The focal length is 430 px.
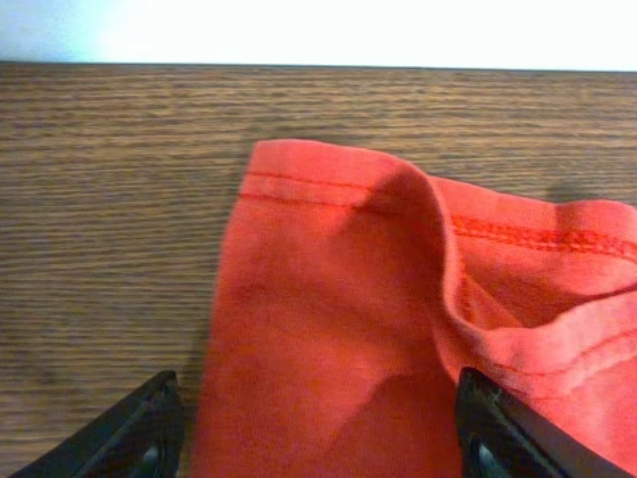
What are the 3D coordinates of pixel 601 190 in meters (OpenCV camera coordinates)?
(0.083, -0.014, 0.125)

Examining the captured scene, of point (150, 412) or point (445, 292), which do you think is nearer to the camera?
point (150, 412)

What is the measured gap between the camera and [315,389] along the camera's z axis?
0.10 metres

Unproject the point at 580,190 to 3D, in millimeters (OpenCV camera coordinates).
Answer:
(76, -14, 124)

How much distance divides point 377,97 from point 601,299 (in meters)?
0.08

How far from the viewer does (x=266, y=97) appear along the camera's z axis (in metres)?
0.12

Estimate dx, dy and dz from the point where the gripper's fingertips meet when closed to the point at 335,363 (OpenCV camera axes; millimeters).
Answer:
(4, -5, 7)

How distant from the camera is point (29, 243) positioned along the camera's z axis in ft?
0.36

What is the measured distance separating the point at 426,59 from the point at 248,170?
2.53 inches

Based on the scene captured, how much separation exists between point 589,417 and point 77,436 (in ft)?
0.34

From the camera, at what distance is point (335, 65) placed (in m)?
0.13

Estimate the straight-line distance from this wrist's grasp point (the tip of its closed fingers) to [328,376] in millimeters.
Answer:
7

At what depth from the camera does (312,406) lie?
99 mm

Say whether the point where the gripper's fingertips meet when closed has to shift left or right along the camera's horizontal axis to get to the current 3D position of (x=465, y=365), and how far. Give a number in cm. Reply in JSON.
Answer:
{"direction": "right", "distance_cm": 3.4}

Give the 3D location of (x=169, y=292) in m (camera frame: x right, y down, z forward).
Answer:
(-0.038, 0.013, 0.108)

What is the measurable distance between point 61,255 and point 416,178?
9.2 centimetres

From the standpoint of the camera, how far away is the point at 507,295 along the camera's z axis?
4.23 inches

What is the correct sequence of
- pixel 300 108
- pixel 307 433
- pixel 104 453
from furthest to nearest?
pixel 300 108 → pixel 307 433 → pixel 104 453

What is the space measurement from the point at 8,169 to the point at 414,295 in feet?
0.36

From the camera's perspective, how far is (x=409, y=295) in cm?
10.6

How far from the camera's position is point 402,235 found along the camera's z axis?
110 mm

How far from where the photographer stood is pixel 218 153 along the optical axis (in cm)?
11.8

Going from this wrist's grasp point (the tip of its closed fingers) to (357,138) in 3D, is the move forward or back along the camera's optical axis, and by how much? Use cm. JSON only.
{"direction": "forward", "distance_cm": 2.7}

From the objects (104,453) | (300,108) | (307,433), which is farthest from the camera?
(300,108)

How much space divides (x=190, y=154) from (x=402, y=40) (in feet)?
0.23

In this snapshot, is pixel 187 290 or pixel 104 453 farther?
pixel 187 290
